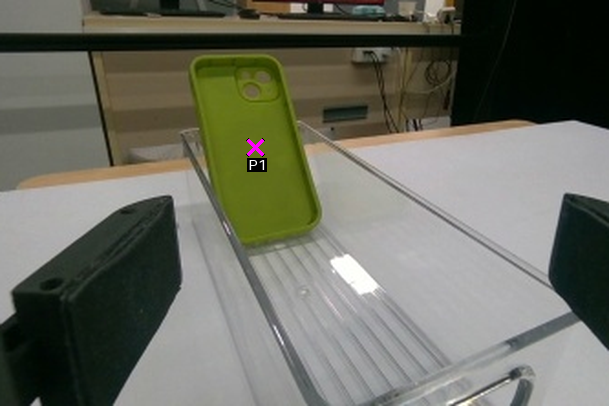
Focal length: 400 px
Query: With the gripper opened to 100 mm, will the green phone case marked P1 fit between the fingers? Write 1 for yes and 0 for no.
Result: 1
